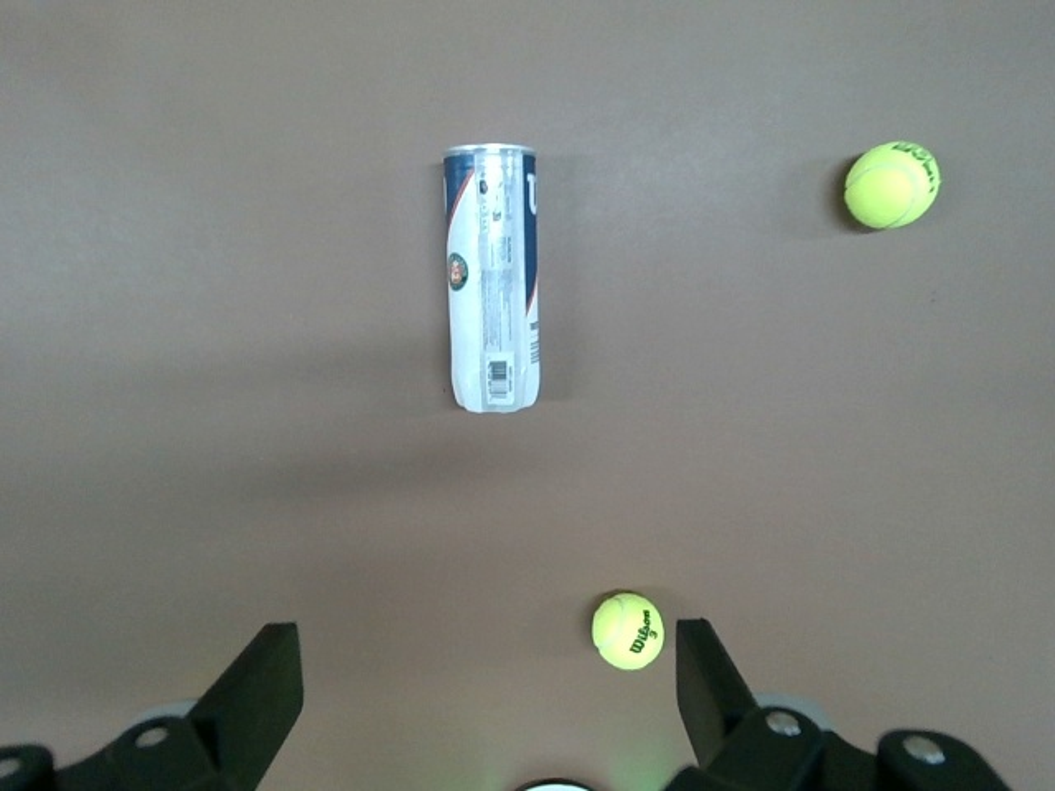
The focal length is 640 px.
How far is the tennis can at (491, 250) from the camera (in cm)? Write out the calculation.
Real size ≈ 20.7 cm
Opposite edges: (489, 143), (495, 412)
Size in the image = √((495 - 489)² + (412 - 143)²) = 269 px
Distance from the camera = focal length · real size / size in the image = 640 · 20.7 / 269 = 49.2 cm
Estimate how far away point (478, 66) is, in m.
0.522
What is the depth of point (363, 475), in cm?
60.9
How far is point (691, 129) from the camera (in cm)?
53.1
